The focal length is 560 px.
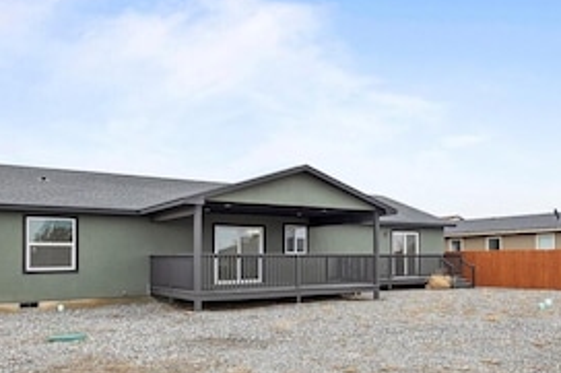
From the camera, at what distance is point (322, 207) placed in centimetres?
1539

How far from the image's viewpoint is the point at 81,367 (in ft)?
24.9

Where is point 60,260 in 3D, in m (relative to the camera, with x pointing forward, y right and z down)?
(15.30, -5.39, 2.00)

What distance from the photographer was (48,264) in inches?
597

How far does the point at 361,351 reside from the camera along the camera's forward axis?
8216 millimetres

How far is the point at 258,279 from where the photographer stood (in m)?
14.6

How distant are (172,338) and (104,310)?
508cm

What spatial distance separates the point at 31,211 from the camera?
14.9m

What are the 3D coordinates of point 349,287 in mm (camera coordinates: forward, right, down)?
(15480, 2017, 2892)

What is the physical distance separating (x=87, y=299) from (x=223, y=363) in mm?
8784

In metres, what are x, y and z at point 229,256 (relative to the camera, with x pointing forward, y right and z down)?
(14.06, -1.12, 1.79)

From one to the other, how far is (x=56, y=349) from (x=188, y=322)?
321 centimetres

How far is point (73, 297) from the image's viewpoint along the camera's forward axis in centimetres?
1520

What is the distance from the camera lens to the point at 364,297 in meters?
16.7

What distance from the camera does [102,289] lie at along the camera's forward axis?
1563 centimetres
